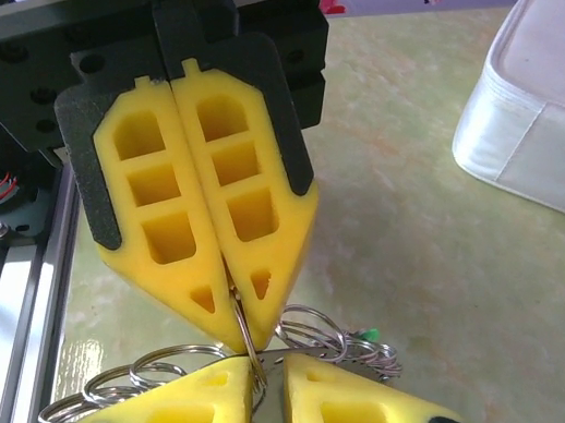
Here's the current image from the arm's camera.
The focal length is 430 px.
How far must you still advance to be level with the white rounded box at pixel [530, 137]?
25.7 centimeters
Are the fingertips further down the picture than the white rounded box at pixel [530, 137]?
yes
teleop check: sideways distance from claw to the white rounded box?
21.1 centimeters to the right
